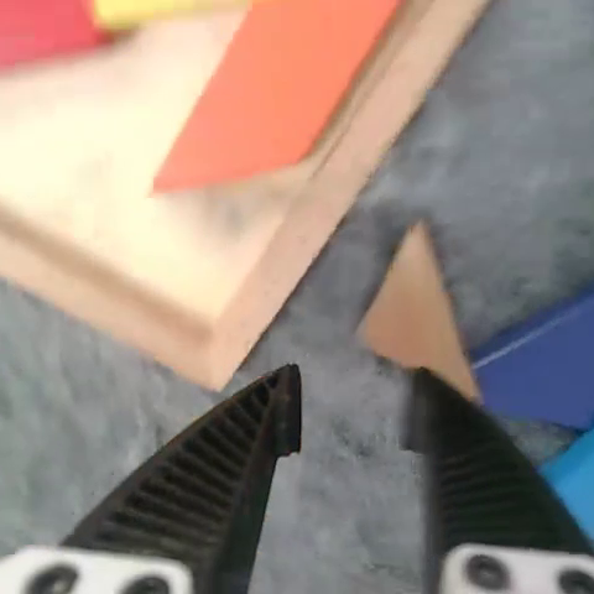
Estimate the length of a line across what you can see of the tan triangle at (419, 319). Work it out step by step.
True size ~ 2.4 cm
Opposite edges: (362, 337), (452, 309)
Apparent size = sqrt((452 - 362)**2 + (337 - 309)**2) = 94 px
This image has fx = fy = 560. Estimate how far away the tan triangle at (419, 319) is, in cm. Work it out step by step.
Depth = focal length * true size / apparent size = 560 * 2.4 / 94 = 14.3 cm
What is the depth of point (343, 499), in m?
0.166
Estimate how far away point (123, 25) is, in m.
0.121
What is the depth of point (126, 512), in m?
0.084
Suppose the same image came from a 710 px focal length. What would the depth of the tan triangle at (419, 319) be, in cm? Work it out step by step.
Depth = focal length * true size / apparent size = 710 * 2.4 / 94 = 18.1 cm
